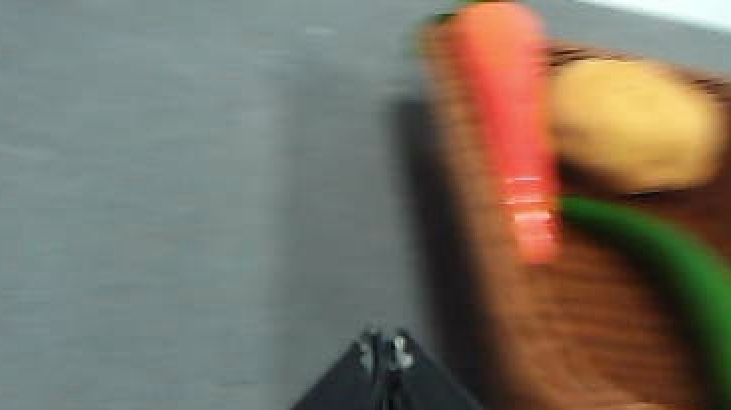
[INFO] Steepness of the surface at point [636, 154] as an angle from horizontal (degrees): 87
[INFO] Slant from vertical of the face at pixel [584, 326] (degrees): 87
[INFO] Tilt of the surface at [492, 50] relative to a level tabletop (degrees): 33
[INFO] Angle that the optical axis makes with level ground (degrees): 31
